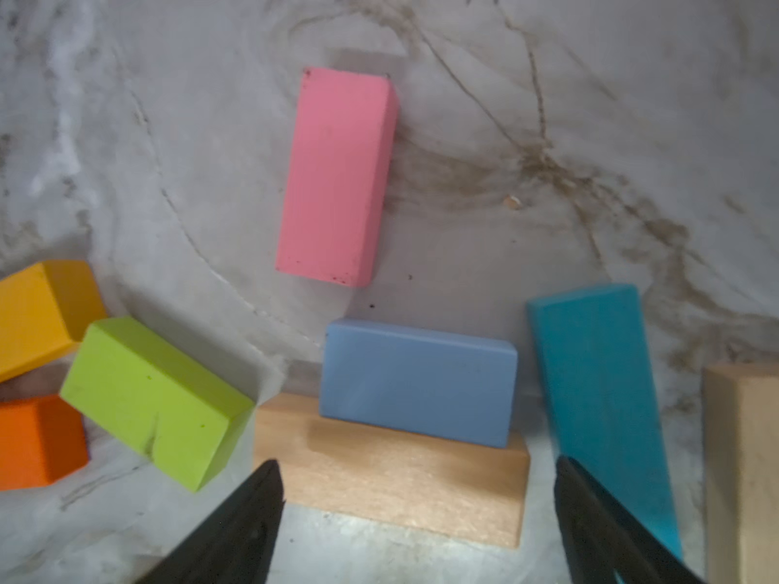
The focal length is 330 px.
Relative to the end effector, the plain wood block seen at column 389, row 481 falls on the left.
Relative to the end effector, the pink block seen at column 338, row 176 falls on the left.
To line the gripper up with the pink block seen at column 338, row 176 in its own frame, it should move 2.6 centimetres left and 7.2 centimetres up.
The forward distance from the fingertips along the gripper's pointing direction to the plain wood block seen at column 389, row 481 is 0.5 centimetres.
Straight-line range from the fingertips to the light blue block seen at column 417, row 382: 2.5 centimetres.
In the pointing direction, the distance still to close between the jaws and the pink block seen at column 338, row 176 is 4.2 centimetres.
